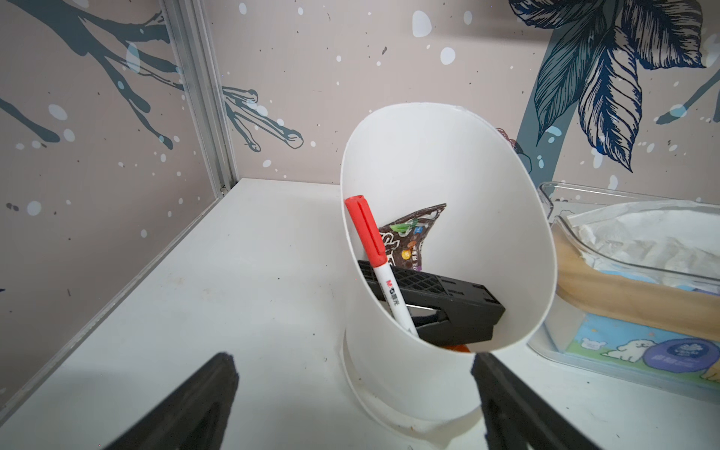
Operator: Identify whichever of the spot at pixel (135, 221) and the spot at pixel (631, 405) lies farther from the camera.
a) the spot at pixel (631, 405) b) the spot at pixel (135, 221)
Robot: b
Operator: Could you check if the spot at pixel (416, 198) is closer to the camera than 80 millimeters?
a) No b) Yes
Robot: a
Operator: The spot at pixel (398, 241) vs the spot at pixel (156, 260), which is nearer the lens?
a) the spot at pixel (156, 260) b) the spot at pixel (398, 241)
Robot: b
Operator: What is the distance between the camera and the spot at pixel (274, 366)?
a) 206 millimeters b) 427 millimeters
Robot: a
